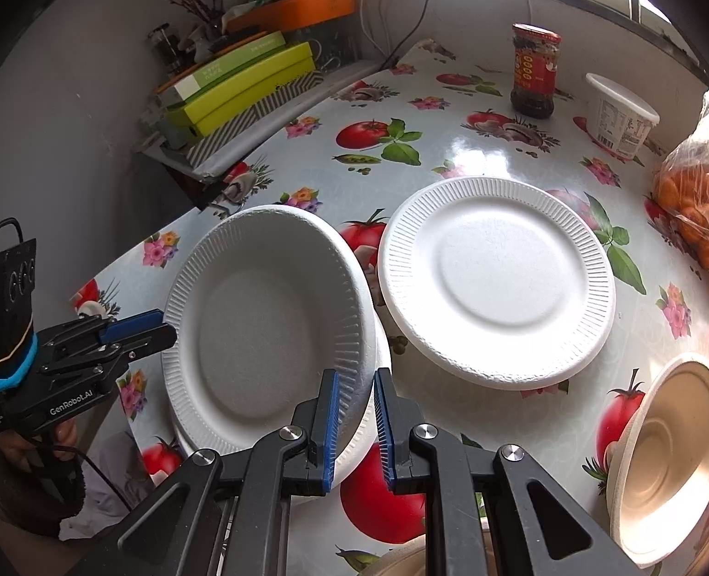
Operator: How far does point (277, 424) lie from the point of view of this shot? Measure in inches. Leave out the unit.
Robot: 5.6
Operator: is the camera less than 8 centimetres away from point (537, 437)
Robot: no
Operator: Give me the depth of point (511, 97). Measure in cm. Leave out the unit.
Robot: 29.1
